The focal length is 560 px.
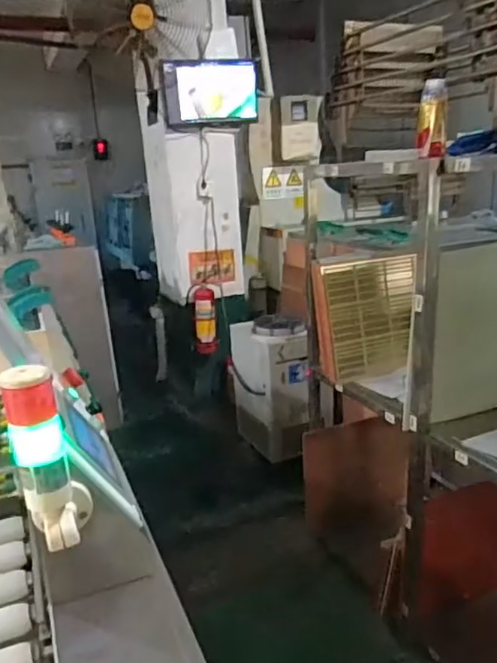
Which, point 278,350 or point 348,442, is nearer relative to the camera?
point 348,442

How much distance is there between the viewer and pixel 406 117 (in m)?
1.88

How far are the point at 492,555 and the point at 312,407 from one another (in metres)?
0.87

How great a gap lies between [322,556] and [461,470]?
0.74 meters

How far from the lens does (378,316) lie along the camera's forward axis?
2.07 meters

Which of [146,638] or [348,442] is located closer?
[146,638]

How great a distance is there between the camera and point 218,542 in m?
2.56

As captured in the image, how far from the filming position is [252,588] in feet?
8.17

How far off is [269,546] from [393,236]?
1598 mm

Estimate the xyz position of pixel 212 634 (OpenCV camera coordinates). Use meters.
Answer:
(-0.165, 1.376, 2.453)

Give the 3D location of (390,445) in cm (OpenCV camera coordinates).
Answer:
(58.8, 47.5, 229.9)

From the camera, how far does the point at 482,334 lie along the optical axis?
180.3 centimetres

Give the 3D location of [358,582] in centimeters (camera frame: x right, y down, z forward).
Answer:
(47.3, 107.7, 233.3)

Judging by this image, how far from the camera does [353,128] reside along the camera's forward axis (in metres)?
1.99

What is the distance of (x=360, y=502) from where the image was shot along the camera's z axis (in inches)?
92.90

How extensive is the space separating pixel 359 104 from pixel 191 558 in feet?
6.57

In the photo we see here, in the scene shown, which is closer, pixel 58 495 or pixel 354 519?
pixel 58 495

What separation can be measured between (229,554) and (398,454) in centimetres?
92.4

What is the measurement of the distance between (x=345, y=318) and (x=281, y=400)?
39.71 inches

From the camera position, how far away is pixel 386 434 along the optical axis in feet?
7.57

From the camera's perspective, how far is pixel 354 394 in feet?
6.50

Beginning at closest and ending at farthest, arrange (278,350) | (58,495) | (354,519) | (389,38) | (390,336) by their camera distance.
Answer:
1. (58,495)
2. (389,38)
3. (390,336)
4. (354,519)
5. (278,350)

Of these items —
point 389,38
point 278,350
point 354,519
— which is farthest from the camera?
point 278,350
